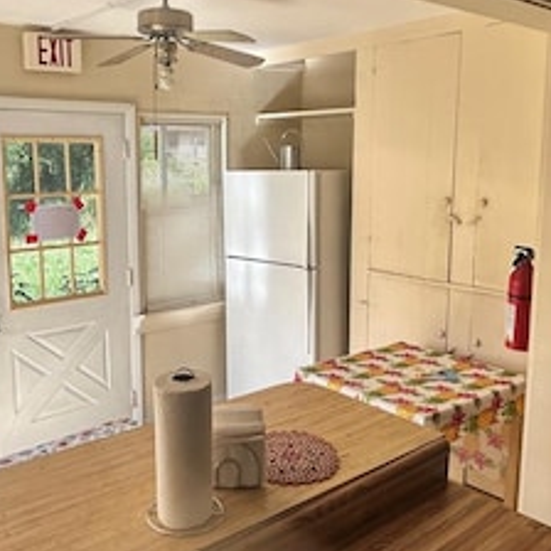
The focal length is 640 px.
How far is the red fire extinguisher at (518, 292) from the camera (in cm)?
241.8
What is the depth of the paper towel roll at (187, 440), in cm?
104.1
